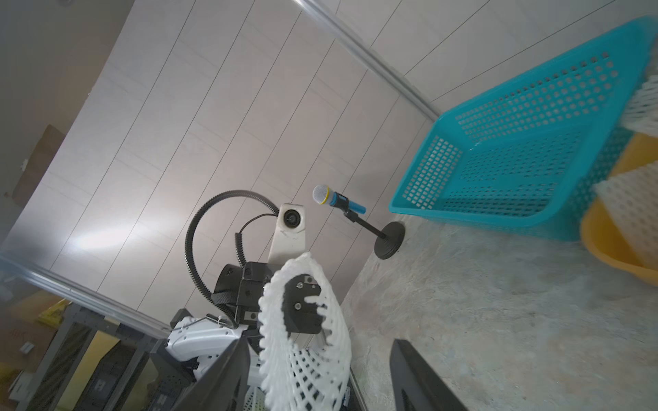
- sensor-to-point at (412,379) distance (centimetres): 7.1
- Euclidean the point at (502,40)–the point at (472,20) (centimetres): 7.2
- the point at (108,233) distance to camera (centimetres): 70.6
